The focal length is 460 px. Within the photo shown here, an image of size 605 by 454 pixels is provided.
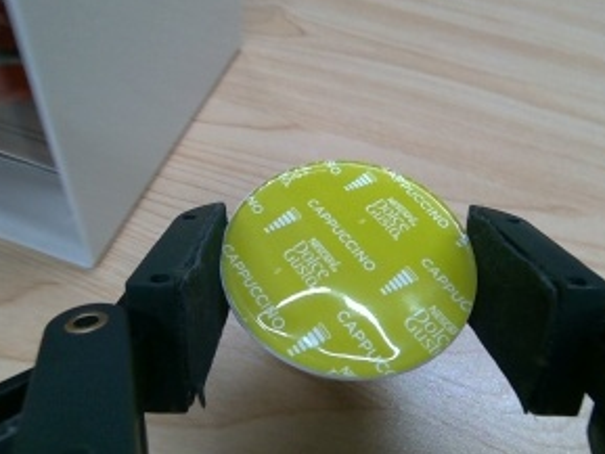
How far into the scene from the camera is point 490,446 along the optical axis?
126mm

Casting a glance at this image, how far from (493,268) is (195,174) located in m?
0.119

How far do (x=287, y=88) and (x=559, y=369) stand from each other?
16.2cm

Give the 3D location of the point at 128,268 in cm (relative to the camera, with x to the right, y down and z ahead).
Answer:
(-5.7, 1.4, 15.1)

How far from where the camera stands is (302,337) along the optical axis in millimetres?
75

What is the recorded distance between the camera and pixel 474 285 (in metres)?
0.084

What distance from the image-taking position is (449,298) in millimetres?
80

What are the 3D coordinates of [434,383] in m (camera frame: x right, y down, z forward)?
(0.039, 0.047, 0.135)

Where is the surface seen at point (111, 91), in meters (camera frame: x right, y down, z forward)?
(-0.055, -0.039, 0.131)

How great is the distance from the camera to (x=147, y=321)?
7.1 cm

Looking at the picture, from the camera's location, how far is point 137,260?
0.152m

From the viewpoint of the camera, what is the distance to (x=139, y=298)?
0.070 meters

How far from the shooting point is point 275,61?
212 mm

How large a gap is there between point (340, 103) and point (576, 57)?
12.9 cm

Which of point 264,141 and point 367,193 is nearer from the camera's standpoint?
point 367,193

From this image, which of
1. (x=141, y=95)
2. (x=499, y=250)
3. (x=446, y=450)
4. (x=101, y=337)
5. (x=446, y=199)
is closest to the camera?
(x=101, y=337)

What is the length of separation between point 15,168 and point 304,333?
0.146 m

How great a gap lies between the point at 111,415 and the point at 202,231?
0.042 metres

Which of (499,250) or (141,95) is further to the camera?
(141,95)

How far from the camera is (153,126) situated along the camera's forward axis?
16.0 centimetres

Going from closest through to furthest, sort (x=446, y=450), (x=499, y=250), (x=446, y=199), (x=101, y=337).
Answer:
1. (x=101, y=337)
2. (x=499, y=250)
3. (x=446, y=450)
4. (x=446, y=199)

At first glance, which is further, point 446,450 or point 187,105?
point 187,105

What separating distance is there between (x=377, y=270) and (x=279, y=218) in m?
0.021
